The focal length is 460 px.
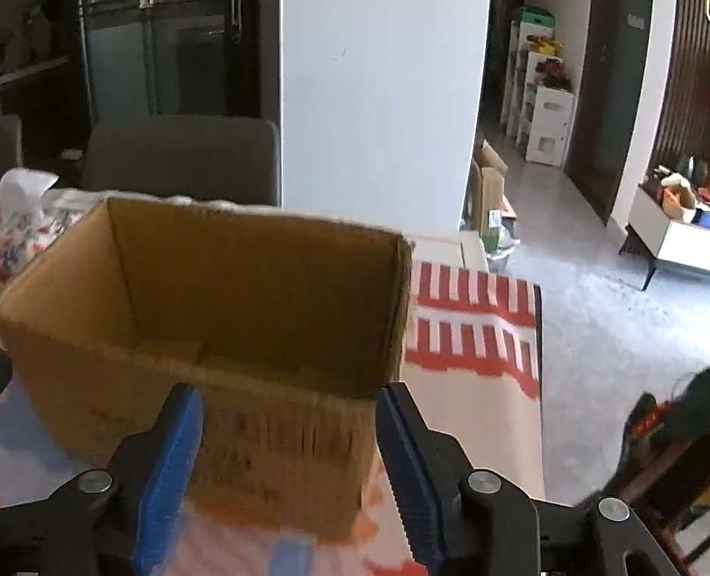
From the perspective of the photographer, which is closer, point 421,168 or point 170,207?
point 170,207

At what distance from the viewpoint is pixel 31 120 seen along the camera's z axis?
1915 mm

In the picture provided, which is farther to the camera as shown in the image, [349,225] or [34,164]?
[34,164]

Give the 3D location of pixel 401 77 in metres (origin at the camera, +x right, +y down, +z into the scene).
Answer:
(0.149, -0.607, 1.238)

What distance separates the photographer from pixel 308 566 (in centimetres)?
25.6

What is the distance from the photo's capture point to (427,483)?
84 mm

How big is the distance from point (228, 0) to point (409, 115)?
0.68 m

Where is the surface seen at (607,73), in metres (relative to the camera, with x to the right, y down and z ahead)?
(1.785, -1.415, 2.566)

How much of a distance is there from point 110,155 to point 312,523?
706 mm

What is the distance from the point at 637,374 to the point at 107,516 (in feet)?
6.00

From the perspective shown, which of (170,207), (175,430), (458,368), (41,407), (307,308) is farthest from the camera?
(458,368)

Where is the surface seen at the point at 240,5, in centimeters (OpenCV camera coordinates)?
(-33.4, -88.8, 121.6)

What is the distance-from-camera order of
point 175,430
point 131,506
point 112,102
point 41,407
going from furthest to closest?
point 112,102
point 41,407
point 175,430
point 131,506

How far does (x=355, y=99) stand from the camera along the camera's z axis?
129.1 centimetres

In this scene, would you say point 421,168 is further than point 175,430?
Yes

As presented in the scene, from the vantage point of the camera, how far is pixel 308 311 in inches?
13.54

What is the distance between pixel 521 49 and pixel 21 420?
161.86 inches

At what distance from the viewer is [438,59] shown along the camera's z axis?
1.20 m

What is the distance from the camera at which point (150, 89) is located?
142.8cm

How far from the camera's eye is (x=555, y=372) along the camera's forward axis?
148.1 centimetres

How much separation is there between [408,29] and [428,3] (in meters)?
0.10

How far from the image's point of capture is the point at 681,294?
193.4cm

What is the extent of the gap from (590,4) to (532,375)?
3.30 metres
